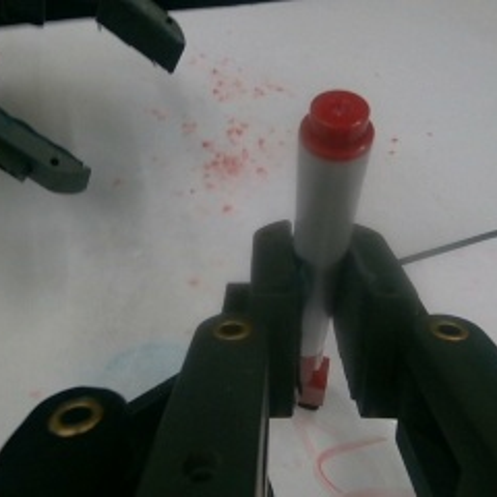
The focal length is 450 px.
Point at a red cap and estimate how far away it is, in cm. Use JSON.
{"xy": [336, 131], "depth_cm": 6.8}
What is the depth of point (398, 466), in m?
0.144
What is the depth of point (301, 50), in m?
0.320
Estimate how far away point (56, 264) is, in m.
0.191
